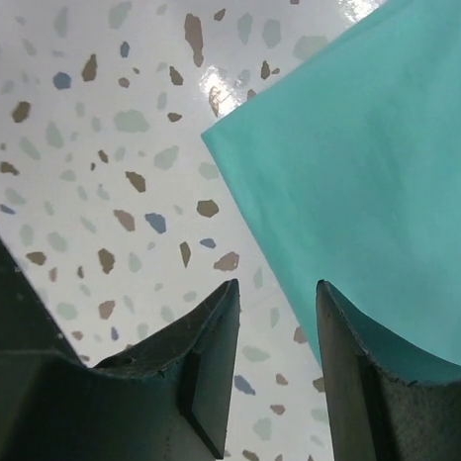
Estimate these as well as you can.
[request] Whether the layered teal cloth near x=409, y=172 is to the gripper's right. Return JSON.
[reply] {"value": true}
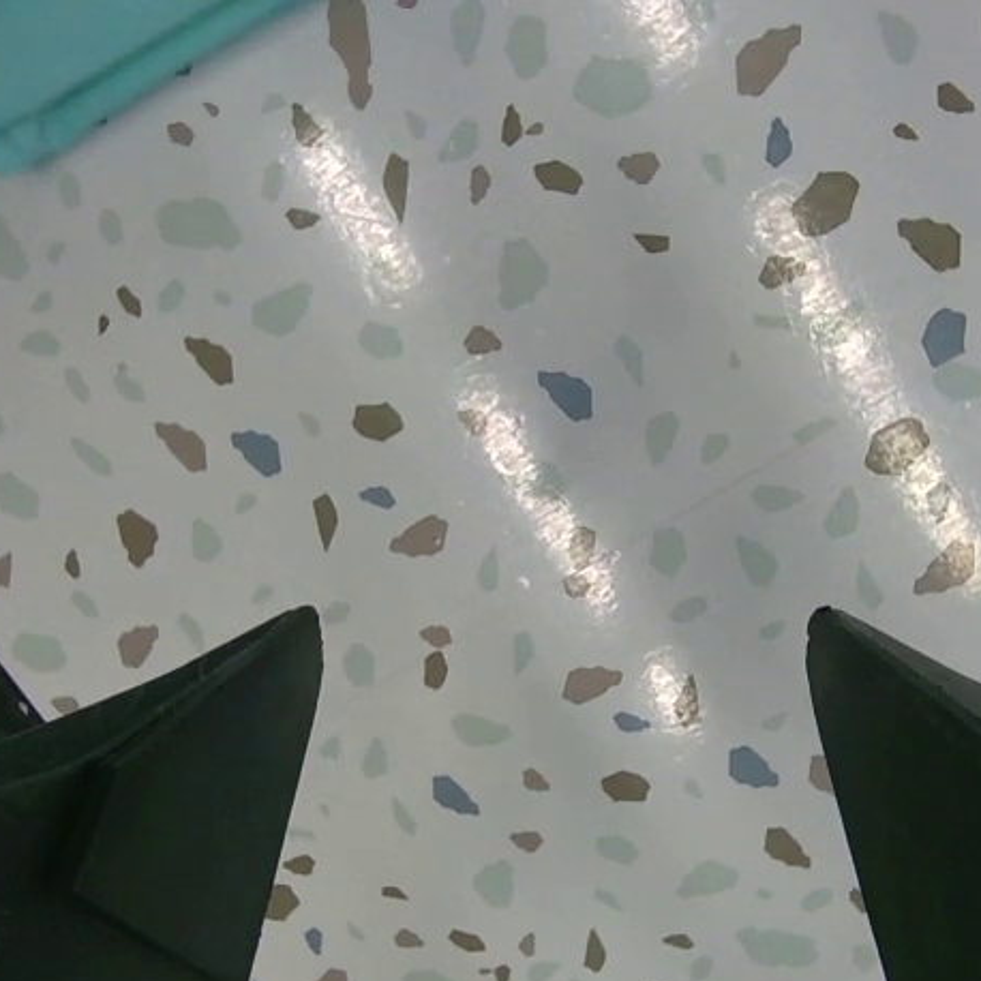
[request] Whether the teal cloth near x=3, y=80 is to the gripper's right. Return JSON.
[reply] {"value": false}
